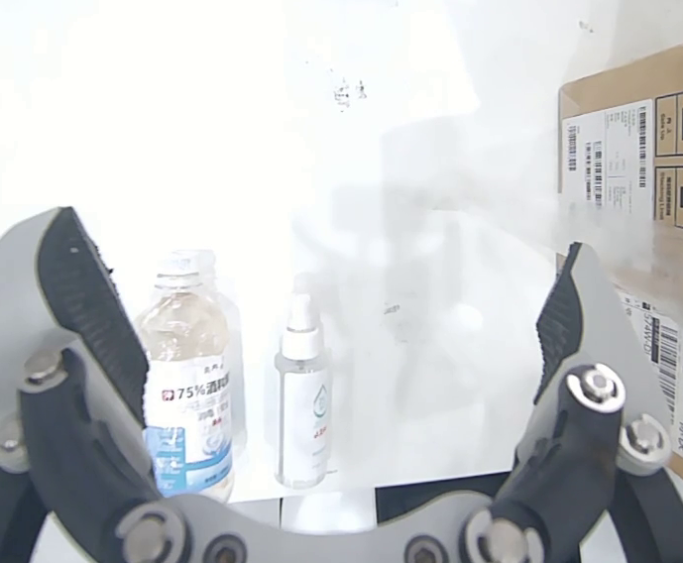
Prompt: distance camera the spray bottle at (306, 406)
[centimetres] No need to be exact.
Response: 35 cm

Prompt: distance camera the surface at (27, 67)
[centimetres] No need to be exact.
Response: 31 cm

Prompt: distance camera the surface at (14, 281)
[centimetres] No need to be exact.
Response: 9 cm

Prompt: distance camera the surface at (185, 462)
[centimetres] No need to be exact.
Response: 32 cm

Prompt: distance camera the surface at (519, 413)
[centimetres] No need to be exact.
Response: 41 cm

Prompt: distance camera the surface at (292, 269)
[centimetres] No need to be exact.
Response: 36 cm

